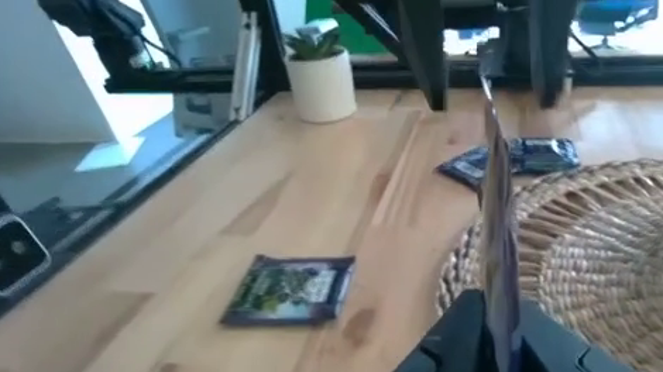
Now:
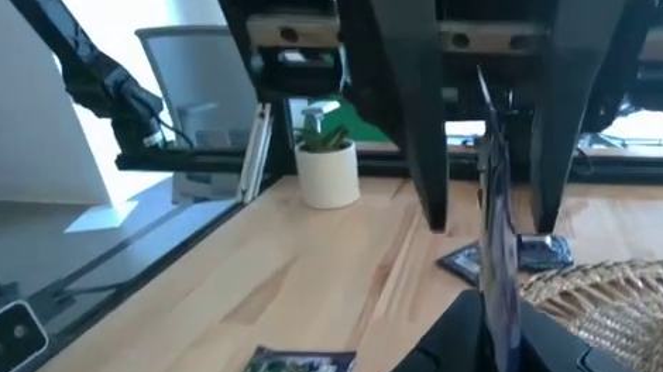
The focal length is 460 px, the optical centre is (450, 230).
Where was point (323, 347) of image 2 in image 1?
[322, 253]
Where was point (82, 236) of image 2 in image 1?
[92, 174]
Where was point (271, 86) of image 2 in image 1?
moved
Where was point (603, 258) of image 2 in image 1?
[610, 159]
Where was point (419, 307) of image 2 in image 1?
[420, 213]
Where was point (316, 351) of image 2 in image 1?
[315, 257]
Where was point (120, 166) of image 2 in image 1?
[109, 90]
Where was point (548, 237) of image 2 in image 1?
[553, 141]
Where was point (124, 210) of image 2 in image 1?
[132, 147]
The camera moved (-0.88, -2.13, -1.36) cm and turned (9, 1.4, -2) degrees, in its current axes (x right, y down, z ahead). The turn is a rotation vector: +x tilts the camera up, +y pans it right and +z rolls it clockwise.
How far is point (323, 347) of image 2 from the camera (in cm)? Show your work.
Same point in image 1: (322, 253)
Lens distortion: small
Without the rotation = (322, 253) rotated by (-9, -1.4, 2) degrees = (305, 322)
Shift in y = 322 - 347 = -25 px
Pixels from centre = 322 - 230 = 92 px
Depth = (focal length * move down - pixels from centre * move ahead) / shift = (460 * (-2.13) - 92 * (-1.36)) / (-25) = (-979.8 - (-125.12)) / (-25) = -854.68 / (-25) = 34.2 cm
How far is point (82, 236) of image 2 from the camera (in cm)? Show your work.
Same point in image 1: (92, 174)
Lens distortion: small
Without the rotation = (92, 174) rotated by (-9, -1.4, 2) degrees = (78, 233)
Shift in x = 78 - 82 = -4 px, too small to triangulate
Depth ≈ 239.5 cm
